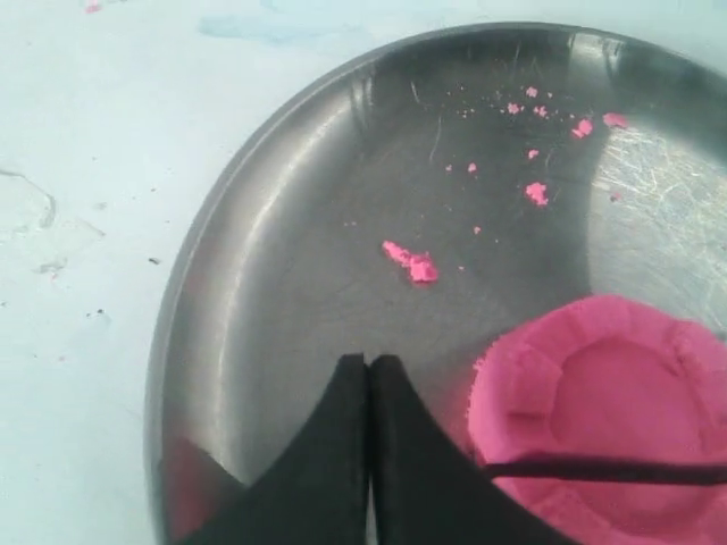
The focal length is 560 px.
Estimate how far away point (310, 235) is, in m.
0.174
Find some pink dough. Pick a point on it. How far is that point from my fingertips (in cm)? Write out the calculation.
Where the fingertips would meet: pixel (369, 396), depth ≈ 12.0 cm
Pink dough: pixel (420, 266), depth ≈ 17.7 cm
Ahead = object depth − fingertip depth = 17.7 − 12.0 = 5.7 cm
Right of the fingertips ≈ 1.7 cm
Down from the fingertips ≈ -2.6 cm
Straight-line distance = √(ahead² + right² + down²) = √(5.7² + 1.7² + (-2.6)²) = 6.5 cm
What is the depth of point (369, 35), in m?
0.224
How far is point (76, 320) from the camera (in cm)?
15.9
